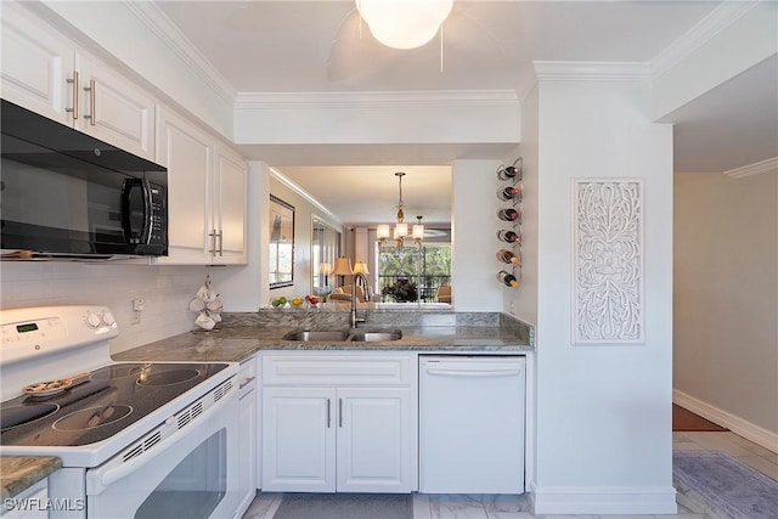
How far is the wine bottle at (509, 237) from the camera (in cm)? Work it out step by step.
Opposite edges: (496, 235), (520, 238)
True span: about 14.7 cm
Span in pixels = sqrt((520 - 496)^2 + (238 - 235)^2) = 24 px
Focal length: about 390 px
Depth = focal length * true span / span in pixels = 390 * 14.7 / 24 = 238.9 cm
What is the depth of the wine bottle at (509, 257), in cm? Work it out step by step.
Opposite edges: (496, 254), (520, 261)
True span: about 16.1 cm
Span in pixels = sqrt((520 - 496)^2 + (261 - 254)^2) = 25 px
Depth = focal length * true span / span in pixels = 390 * 16.1 / 25 = 251.2 cm
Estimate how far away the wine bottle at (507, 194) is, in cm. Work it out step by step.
Opposite edges: (497, 195), (521, 191)
True span: about 15.5 cm
Span in pixels = sqrt((521 - 497)^2 + (195 - 191)^2) = 24 px
Depth = focal length * true span / span in pixels = 390 * 15.5 / 24 = 251.9 cm
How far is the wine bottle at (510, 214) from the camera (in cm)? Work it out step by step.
Opposite edges: (497, 215), (520, 215)
True span: about 14.4 cm
Span in pixels = 520 - 497 = 23 px
Depth = focal length * true span / span in pixels = 390 * 14.4 / 23 = 244.2 cm
